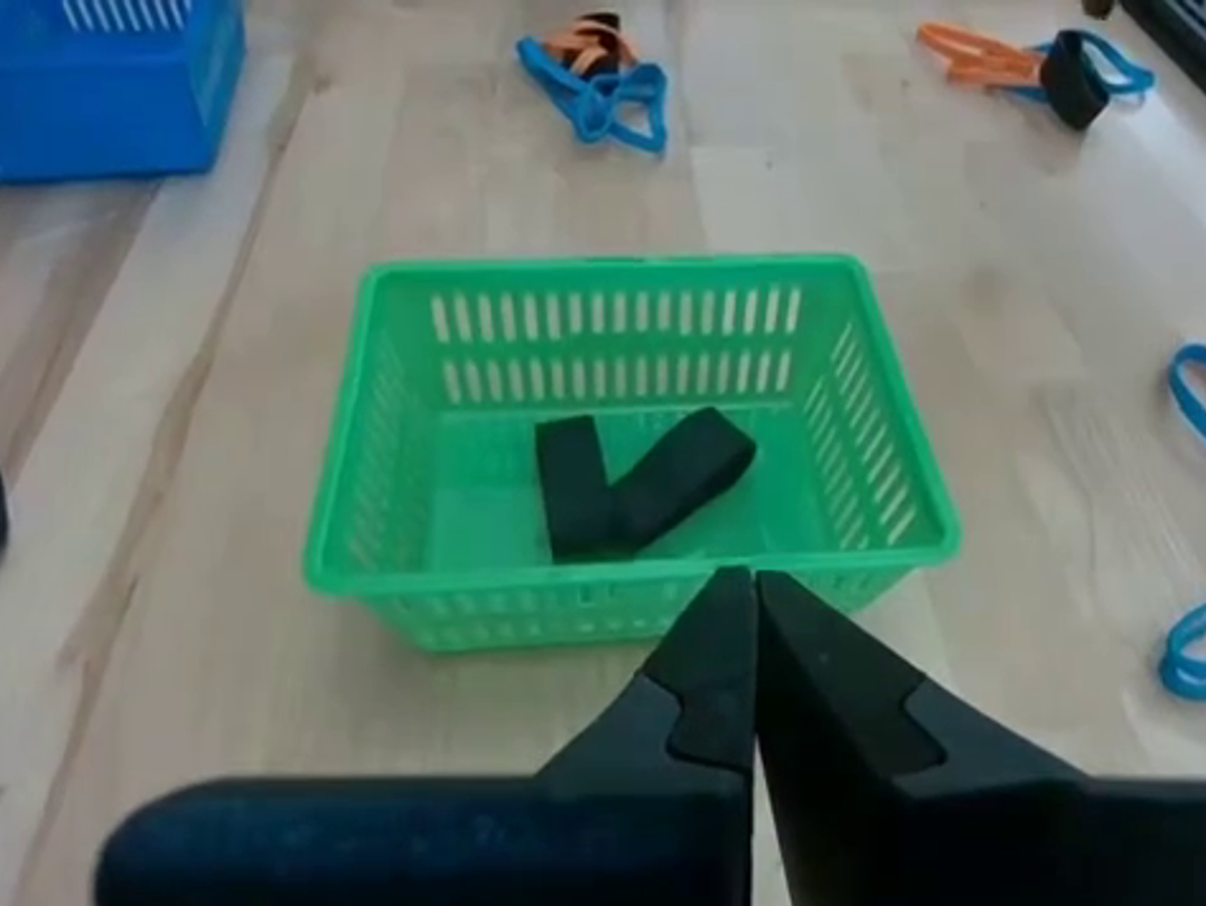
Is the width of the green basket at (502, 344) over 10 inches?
No.

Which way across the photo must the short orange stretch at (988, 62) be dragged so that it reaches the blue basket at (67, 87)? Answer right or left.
Left.

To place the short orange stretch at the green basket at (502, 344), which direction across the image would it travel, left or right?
Left.

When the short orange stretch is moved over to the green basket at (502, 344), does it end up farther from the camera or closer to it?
Closer.

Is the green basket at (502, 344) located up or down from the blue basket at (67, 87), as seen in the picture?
Down.

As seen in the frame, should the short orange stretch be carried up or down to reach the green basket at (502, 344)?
Down.

